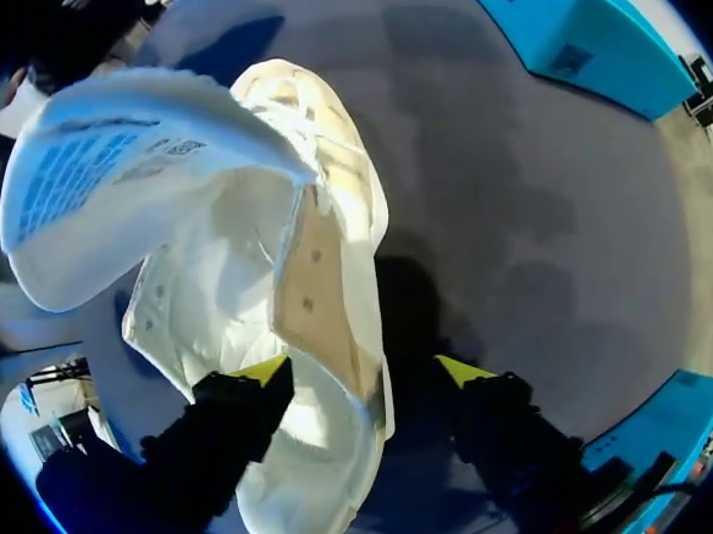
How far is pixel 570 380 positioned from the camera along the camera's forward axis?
151mm

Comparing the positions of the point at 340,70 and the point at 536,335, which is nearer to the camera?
the point at 536,335

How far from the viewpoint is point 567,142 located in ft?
0.52

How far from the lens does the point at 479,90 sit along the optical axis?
169 mm

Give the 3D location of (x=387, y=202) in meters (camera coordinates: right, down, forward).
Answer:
(0.021, -0.044, 0.173)

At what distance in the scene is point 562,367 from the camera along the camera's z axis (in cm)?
15.3

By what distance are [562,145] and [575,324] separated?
0.530 feet

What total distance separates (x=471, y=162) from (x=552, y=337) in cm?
15.3

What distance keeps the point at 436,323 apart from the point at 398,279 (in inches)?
1.59

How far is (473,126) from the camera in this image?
6.65 inches

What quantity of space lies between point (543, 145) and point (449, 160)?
98mm

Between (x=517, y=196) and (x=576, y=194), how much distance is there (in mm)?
71

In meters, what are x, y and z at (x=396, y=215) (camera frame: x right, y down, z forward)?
(0.027, -0.036, 0.172)

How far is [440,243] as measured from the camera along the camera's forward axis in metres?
0.17

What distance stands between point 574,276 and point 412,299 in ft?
0.47

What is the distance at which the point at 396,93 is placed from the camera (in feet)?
0.58

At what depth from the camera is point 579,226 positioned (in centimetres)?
15.6

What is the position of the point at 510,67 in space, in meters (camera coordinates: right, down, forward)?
(0.156, -0.204, 0.166)

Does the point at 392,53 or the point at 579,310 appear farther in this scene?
the point at 392,53

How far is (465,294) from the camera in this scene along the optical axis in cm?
16.6
